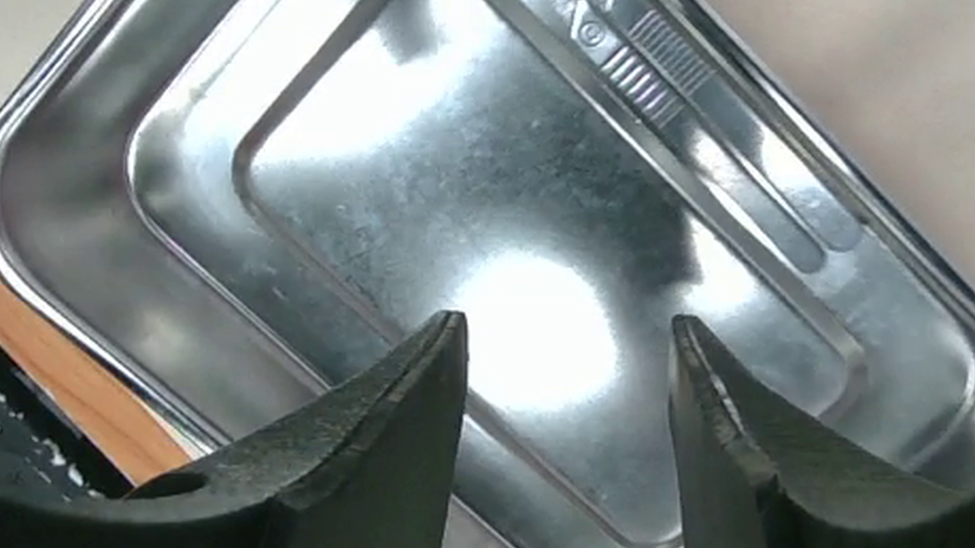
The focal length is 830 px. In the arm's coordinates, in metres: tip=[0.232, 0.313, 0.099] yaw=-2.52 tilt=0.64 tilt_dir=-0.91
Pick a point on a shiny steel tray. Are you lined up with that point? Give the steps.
Shiny steel tray: pixel (387, 79)
Going straight down, the gripper lands at: (587, 235)
Gap right in the picture ≈ -0.052 m
Gap up in the picture ≈ 0.042 m
Picture right, in the arm's axes = (cos(yaw), sin(yaw)) = (cos(-2.52), sin(-2.52)) = (-0.813, -0.582)
Picture up, in the arm's axes = (-sin(yaw), cos(yaw)) = (0.582, -0.813)
Move = gap right * picture right + gap up * picture up = -0.052 * (-0.813, -0.582) + 0.042 * (0.582, -0.813) = (0.067, -0.004) m
New position = tip + move = (0.232, 0.313) + (0.067, -0.004) = (0.299, 0.309) m
Distance to move = sqrt(0.067^2 + (-0.004)^2) = 0.067 m
Lined up (within 0.02 m)? 0.067 >= 0.02, so no
